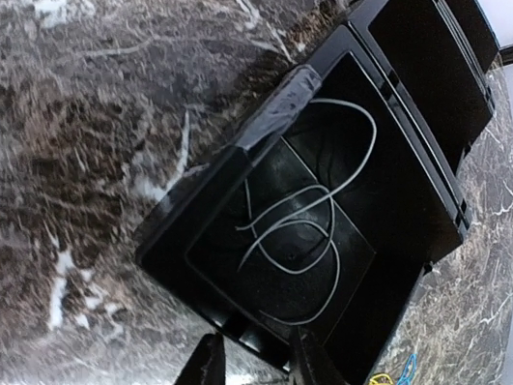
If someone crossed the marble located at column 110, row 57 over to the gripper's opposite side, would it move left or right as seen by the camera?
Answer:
right
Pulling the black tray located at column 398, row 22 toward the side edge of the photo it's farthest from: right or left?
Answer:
left
